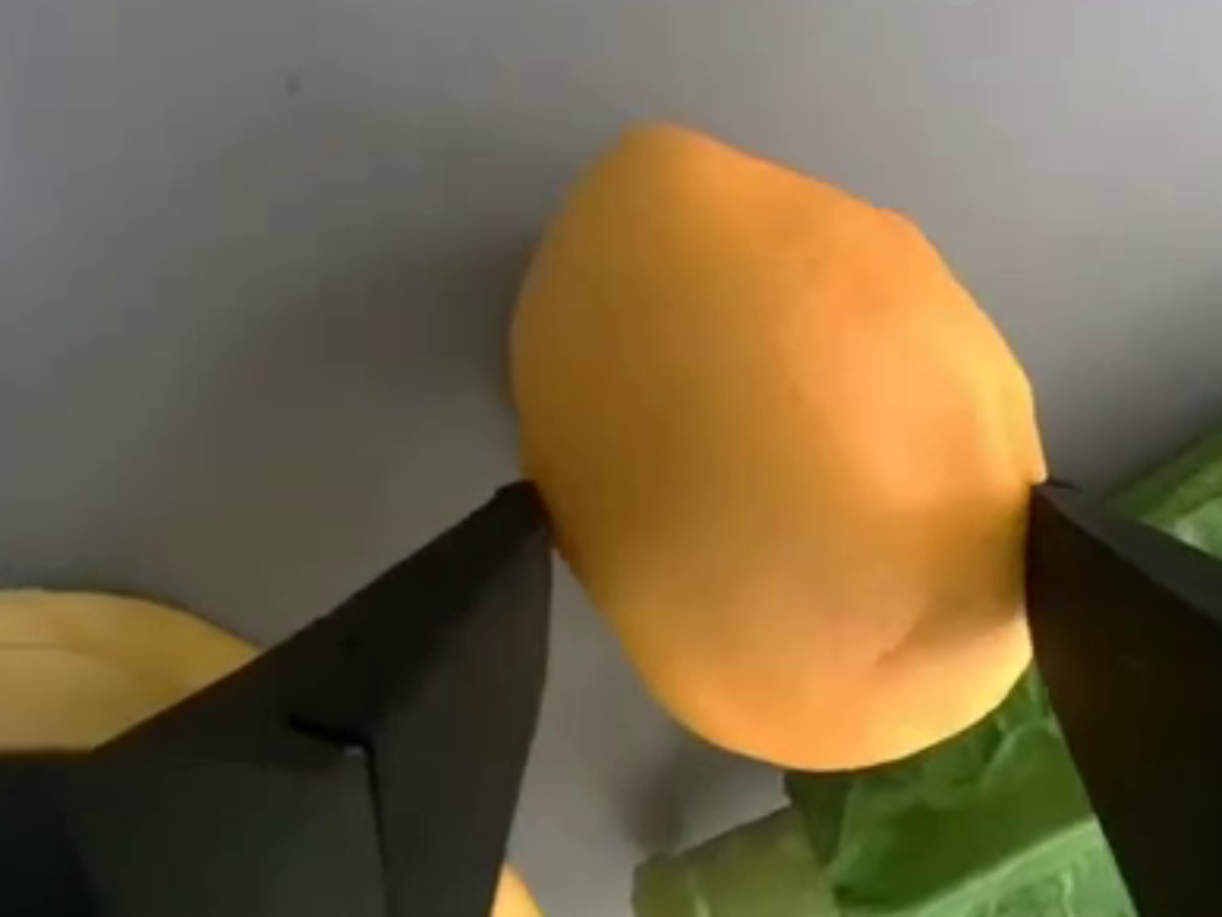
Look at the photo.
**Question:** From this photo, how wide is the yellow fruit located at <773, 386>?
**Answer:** ~4.6 cm

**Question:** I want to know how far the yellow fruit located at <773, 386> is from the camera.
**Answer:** ~8.8 cm

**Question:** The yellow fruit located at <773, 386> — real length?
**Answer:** ~6.6 cm

